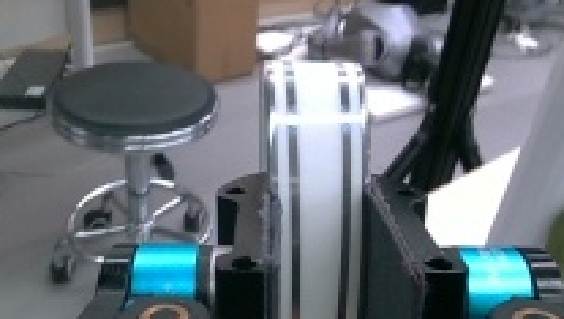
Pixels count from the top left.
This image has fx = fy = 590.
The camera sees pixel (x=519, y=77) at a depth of 2.7 metres.
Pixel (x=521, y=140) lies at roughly 2.1 metres from the camera.
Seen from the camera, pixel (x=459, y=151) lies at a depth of 1.4 metres.
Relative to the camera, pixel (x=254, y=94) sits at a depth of 2.2 metres.
